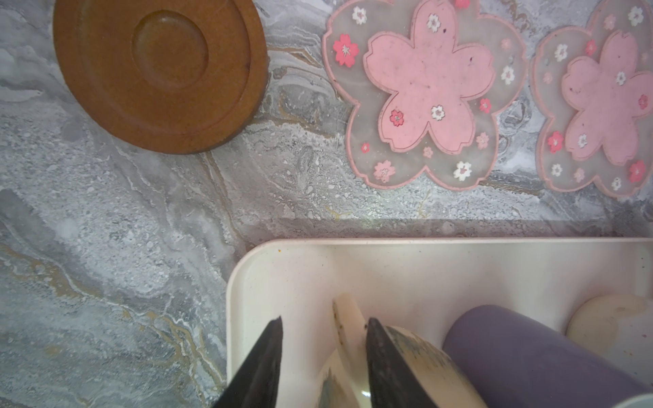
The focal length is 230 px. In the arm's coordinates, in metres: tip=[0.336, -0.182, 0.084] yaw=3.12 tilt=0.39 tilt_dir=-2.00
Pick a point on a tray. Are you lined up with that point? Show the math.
Tray: at (416, 282)
Going straight down, the gripper lands at: (305, 266)
Gap right in the image ≈ 0.086 m
Gap up in the image ≈ -0.018 m
Image right, in the arm's axes = (cos(yaw), sin(yaw)) = (cos(3.12), sin(3.12)) = (-1.000, 0.022)
Image up, in the arm's axes = (-sin(yaw), cos(yaw)) = (-0.022, -1.000)
Move = gap right · image right + gap up · image up = 0.086 · (-1.000, 0.022) + (-0.018) · (-0.022, -1.000) = (-0.086, 0.020) m
Target = tip + move = (0.336, -0.182) + (-0.086, 0.020) = (0.250, -0.162) m
Length of the move = √((-0.086)² + 0.020²) = 0.088 m
Lined up (within 0.02 m)? 0.088 ≥ 0.02, so no
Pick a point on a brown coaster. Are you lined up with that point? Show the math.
Brown coaster: at (164, 64)
Going straight down, the gripper lands at: (305, 266)
Gap right in the image ≈ -0.081 m
Gap up in the image ≈ 0.120 m
Image right, in the arm's axes = (cos(yaw), sin(yaw)) = (cos(3.12), sin(3.12)) = (-1.000, 0.022)
Image up, in the arm's axes = (-sin(yaw), cos(yaw)) = (-0.022, -1.000)
Move = gap right · image right + gap up · image up = -0.081 · (-1.000, 0.022) + 0.120 · (-0.022, -1.000) = (0.078, -0.122) m
Target = tip + move = (0.336, -0.182) + (0.078, -0.122) = (0.414, -0.304) m
Length of the move = √(0.078² + (-0.122)²) = 0.145 m
Lined up (within 0.02 m)? 0.145 ≥ 0.02, so no
